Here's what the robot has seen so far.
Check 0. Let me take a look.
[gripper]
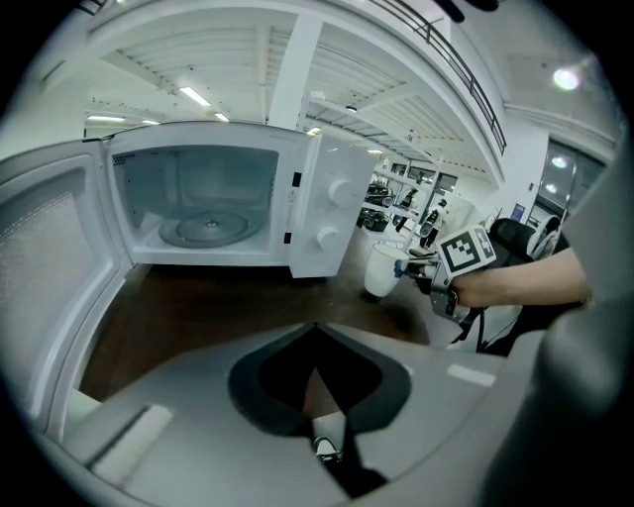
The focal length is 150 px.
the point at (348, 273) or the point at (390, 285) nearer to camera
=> point at (390, 285)
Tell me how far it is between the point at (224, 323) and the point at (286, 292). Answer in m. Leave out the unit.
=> 0.115
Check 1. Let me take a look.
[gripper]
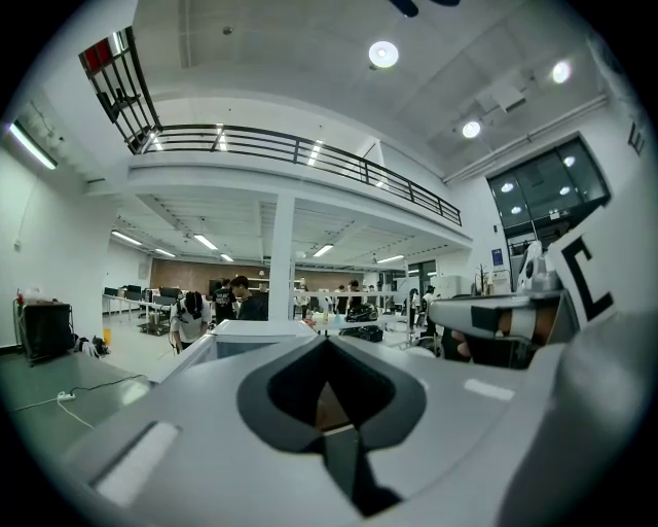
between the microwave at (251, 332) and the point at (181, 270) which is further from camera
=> point at (181, 270)
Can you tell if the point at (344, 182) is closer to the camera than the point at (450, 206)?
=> yes
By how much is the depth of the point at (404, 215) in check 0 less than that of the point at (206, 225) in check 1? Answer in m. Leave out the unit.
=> 1.201
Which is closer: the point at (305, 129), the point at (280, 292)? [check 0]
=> point at (280, 292)
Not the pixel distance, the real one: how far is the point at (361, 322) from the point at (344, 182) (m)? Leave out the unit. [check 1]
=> 1.938
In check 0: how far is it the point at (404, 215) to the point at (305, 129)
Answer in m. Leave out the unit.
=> 4.490
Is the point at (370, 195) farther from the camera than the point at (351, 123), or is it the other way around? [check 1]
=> point at (351, 123)
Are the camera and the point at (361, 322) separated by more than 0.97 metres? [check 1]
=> yes
